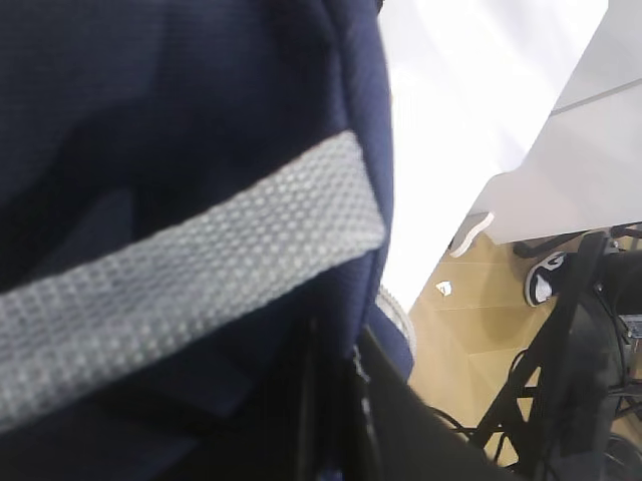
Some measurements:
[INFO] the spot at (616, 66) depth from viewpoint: 1001 millimeters.
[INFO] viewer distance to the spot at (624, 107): 1073 millimeters.
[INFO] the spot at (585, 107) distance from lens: 1112 millimeters.
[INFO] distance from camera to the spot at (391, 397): 82 millimeters.
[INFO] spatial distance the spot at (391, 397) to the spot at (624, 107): 1213 millimeters.
